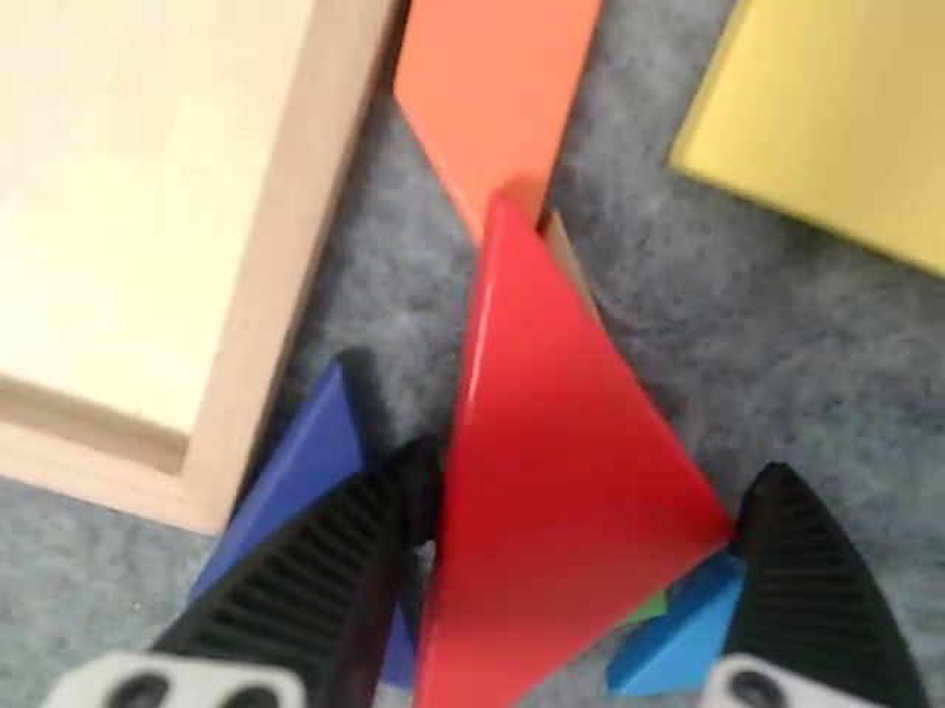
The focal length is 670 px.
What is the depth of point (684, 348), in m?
0.12
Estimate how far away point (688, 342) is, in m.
0.12
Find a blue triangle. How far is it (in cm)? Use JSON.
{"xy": [668, 657], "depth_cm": 12.9}
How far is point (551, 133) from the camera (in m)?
0.10
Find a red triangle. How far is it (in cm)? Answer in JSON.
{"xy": [579, 508], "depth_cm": 11.0}
